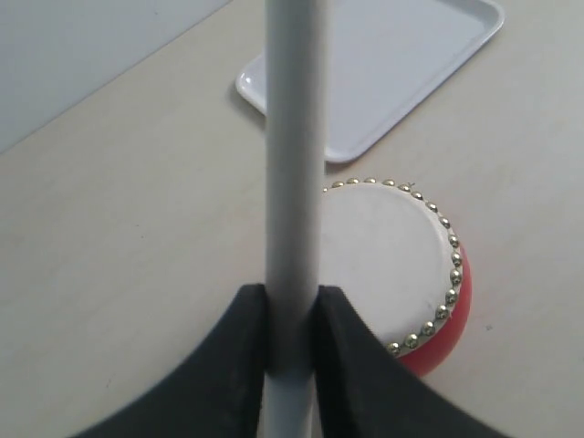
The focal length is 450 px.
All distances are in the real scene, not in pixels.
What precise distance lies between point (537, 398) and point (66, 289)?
42.3 cm

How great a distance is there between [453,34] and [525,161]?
0.177 metres

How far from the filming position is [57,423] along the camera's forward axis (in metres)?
0.389

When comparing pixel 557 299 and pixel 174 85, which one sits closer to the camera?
pixel 557 299

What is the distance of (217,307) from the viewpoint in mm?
406

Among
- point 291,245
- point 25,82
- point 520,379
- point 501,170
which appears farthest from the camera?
point 25,82

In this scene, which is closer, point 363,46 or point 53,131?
point 363,46

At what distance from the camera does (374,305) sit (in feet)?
0.870

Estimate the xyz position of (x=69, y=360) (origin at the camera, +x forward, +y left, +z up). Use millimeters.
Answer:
(416, 202, -148)

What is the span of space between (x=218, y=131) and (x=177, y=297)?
7.63 inches

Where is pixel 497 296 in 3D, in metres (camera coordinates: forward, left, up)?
(0.352, -0.161, -0.076)

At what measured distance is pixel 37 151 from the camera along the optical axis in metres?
0.571

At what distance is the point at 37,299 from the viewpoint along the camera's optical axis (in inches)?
18.03

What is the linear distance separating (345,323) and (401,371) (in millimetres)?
18

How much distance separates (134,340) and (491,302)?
0.306m

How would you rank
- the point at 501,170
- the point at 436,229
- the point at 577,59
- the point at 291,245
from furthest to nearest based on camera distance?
the point at 577,59
the point at 501,170
the point at 436,229
the point at 291,245

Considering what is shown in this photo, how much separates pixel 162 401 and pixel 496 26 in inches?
20.65

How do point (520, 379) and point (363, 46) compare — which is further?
point (363, 46)

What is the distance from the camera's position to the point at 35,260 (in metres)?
0.485

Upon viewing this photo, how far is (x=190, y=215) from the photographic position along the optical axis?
46.4 cm

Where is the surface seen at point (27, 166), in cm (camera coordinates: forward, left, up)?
(56.1, 32.4, 4.0)

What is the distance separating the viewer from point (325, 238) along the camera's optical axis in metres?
0.294

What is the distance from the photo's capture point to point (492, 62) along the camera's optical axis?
0.465 metres
